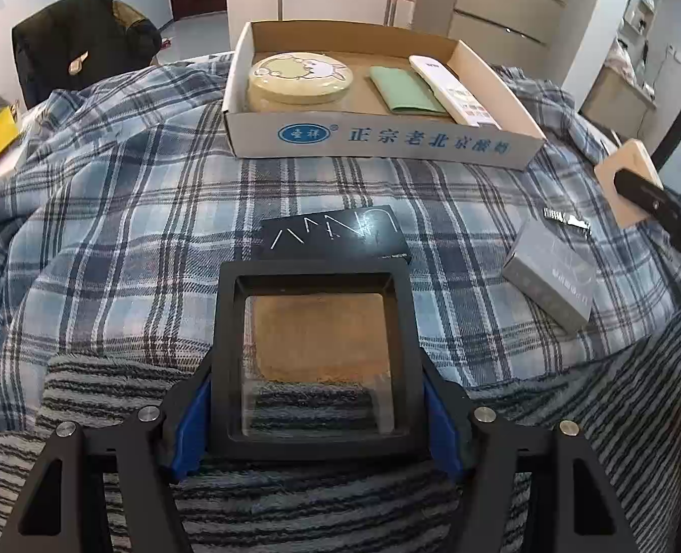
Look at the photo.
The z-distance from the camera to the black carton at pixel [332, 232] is 5.8 in.
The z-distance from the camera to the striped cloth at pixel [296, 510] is 3.0 in.
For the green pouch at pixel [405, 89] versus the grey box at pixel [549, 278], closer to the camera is the grey box.
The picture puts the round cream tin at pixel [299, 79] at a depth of 6.3 in.
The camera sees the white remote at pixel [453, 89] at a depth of 9.2 in.
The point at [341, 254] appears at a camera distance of 5.5 in.
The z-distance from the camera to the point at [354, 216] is 6.0 in.
